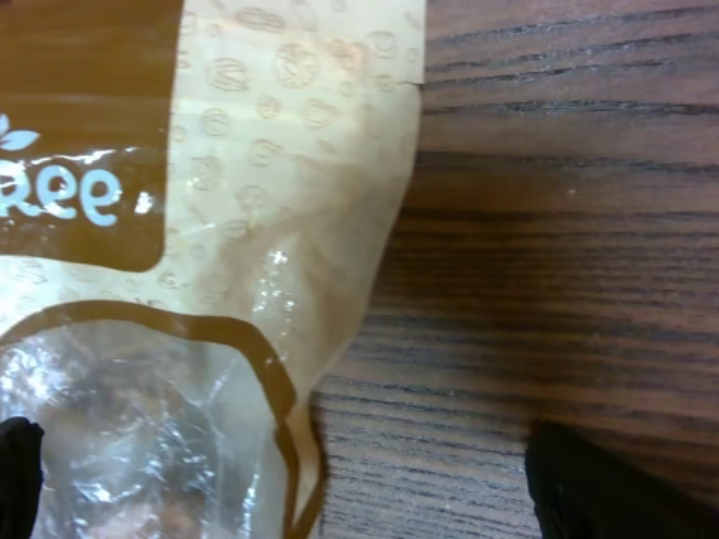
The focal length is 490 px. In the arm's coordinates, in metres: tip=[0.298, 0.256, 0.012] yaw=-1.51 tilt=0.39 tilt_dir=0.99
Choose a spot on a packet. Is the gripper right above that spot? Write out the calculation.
Packet: pixel (11, 169)
Spot straight below the gripper: (321, 401)
Gap right in the picture ≈ -0.055 m
Gap up in the picture ≈ 0.053 m
Picture right, in the arm's axes = (cos(yaw), sin(yaw)) = (cos(-1.51), sin(-1.51)) = (0.061, -0.998)
Picture up, in the arm's axes = (-sin(yaw), cos(yaw)) = (0.998, 0.061)
Move = gap right × picture right + gap up × picture up = -0.055 × (0.061, -0.998) + 0.053 × (0.998, 0.061) = (0.050, 0.058) m
Target = tip + move = (0.298, 0.256) + (0.050, 0.058) = (0.348, 0.314) m
Distance to move = √(0.050² + 0.058²) = 0.077 m
Lined up (within 0.02 m)? 0.077 ≥ 0.02, so no
